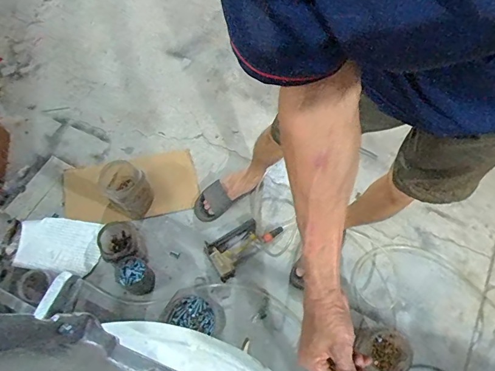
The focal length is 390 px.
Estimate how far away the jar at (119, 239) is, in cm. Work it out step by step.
Edges: (97, 242), (145, 242)
Actual size ≈ 14.9 cm
Apparent size = 145 − 97 = 48 px
Depth = focal length × actual size / apparent size = 390 × 14.9 / 48 = 121.1 cm
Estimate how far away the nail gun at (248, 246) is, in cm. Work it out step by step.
Edges: (213, 266), (281, 226)
Actual size ≈ 25.9 cm
Apparent size = √((281 − 213)² + (266 − 226)²) = 79 px
Depth = focal length × actual size / apparent size = 390 × 25.9 / 79 = 127.9 cm
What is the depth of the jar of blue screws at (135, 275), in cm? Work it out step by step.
Edges: (115, 275), (155, 275)
Actual size ≈ 12.0 cm
Apparent size = 155 − 115 = 40 px
Depth = focal length × actual size / apparent size = 390 × 12.0 / 40 = 117.0 cm
